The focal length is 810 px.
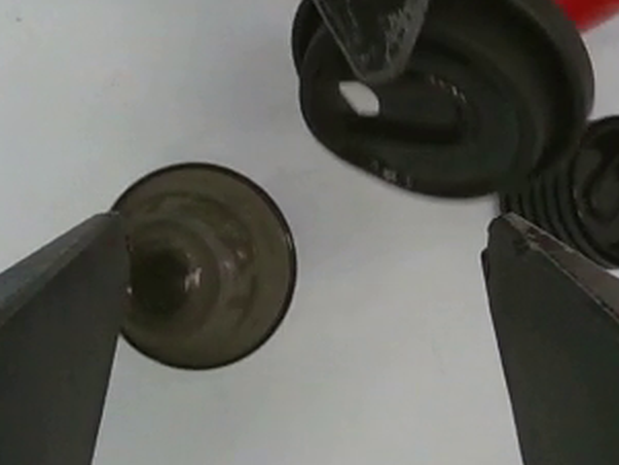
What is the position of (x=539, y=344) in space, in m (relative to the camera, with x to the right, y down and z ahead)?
(0.033, 0.016, 0.116)

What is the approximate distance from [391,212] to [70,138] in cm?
19.2

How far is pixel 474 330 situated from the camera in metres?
0.498

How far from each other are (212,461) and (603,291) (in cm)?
35.2

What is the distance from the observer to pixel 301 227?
0.466m

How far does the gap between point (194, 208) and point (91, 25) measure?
128 mm

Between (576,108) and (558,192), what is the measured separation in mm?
257

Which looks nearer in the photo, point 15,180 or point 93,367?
point 93,367

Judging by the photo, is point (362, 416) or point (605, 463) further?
point (362, 416)

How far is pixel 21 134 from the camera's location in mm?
416

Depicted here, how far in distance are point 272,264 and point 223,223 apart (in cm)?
4.0

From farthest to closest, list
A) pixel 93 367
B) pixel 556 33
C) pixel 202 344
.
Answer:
pixel 202 344, pixel 556 33, pixel 93 367

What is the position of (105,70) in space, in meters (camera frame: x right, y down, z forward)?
(-0.113, -0.089, 0.438)

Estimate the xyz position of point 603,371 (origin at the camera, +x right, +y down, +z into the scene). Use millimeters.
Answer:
(33, 15, 92)

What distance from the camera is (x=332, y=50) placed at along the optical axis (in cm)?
22.4

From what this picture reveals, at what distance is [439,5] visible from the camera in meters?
0.198

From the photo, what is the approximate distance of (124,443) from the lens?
16.27 inches

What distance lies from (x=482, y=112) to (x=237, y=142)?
26.3 cm

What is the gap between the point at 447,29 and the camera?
0.646 ft

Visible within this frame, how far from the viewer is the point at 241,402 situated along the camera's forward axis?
0.438 meters

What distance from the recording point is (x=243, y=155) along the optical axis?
46.0 centimetres

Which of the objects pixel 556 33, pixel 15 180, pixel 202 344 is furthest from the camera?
pixel 15 180

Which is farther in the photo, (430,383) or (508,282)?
(430,383)
